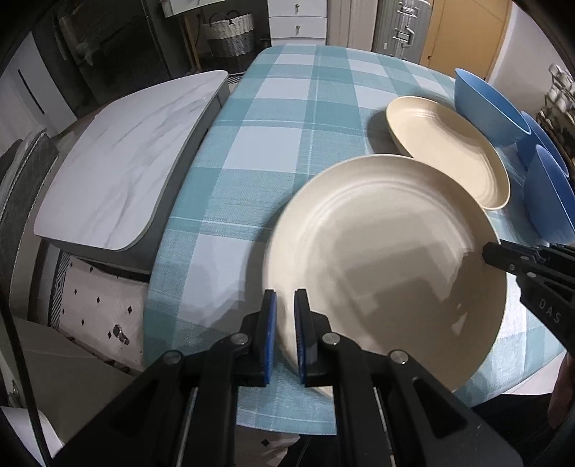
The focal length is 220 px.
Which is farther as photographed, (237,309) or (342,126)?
(342,126)

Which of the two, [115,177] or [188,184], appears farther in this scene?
[115,177]

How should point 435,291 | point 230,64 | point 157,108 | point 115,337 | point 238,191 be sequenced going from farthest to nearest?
point 230,64 → point 115,337 → point 157,108 → point 238,191 → point 435,291

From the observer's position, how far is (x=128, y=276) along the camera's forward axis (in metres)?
0.608

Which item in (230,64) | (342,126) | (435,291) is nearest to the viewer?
(435,291)

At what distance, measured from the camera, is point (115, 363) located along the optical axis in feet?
1.621

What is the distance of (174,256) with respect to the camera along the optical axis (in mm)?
176

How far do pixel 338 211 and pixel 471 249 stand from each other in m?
0.132

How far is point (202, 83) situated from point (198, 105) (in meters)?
0.141

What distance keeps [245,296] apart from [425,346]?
145mm

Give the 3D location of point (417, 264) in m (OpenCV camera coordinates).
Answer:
(0.107, 0.021, 0.155)

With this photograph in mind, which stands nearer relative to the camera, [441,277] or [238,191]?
[441,277]

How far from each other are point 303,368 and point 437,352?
130mm

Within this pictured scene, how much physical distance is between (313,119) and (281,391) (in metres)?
0.283

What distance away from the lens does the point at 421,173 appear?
16.7 centimetres

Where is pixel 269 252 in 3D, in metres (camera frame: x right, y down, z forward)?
(-0.010, 0.009, 0.138)

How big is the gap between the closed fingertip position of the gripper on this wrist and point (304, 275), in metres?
0.026

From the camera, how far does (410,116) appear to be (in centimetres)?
23.8

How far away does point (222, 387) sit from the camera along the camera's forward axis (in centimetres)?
5.1

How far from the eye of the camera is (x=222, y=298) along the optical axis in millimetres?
161

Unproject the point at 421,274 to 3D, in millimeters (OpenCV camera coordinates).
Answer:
(109, 29, 152)

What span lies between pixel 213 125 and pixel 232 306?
0.225 meters

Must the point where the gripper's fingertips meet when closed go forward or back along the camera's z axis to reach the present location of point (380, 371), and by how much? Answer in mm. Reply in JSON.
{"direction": "back", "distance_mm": 69}

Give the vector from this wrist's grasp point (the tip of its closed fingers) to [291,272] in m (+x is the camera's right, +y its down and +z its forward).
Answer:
(0.004, -0.012, 0.017)

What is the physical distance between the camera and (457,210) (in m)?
0.158

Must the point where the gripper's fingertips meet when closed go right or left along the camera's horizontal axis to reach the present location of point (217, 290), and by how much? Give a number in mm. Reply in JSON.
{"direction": "left", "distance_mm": 53}

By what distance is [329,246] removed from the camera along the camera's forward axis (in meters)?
0.164
